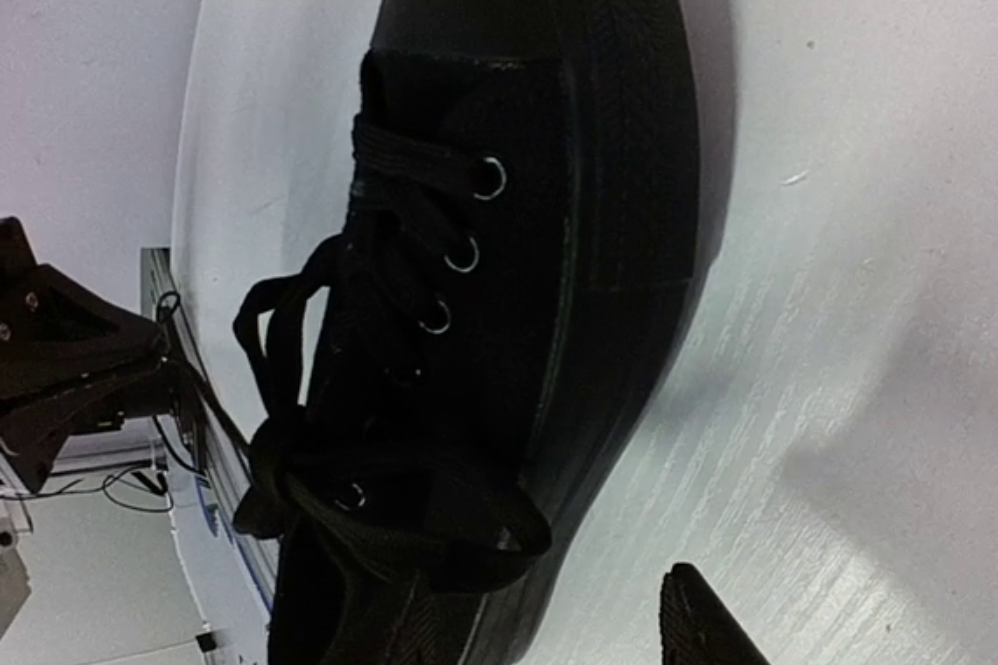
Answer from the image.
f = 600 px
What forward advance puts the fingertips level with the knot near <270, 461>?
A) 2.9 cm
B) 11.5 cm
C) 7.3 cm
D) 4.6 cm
A

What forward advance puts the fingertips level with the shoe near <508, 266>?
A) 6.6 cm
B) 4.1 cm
B

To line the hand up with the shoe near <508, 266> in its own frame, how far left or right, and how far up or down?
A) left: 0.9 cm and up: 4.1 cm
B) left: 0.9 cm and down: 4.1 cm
A

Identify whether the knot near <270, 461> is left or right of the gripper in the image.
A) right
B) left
B

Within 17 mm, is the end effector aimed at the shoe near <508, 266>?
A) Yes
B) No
B

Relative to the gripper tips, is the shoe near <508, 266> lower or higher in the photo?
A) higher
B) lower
A

